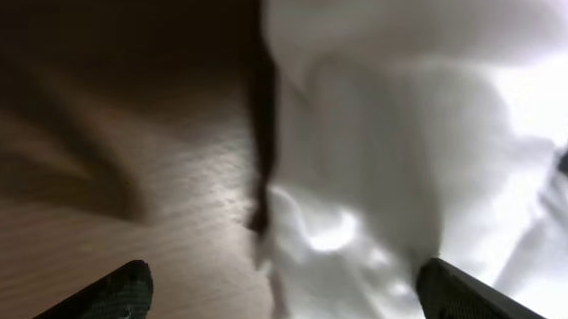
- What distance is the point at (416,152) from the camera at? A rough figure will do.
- Judging by eye, the point at (416,152) is 10 centimeters from the camera.
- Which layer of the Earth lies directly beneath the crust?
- The mantle.
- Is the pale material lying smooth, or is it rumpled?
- The pale material is rumpled.
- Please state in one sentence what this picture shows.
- The picture is a blurry close-up of pale, soft-looking material on a brown surface, with the dark tips of a gripper at the lower edge.
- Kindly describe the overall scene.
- A crumpled, whitish material fills much of the right side of the view, while a brown surface with dark shadows occupies the left. Two dark gripper tips protrude at the bottom of the frame. The image is out of focus, so fine details cannot be discerned.
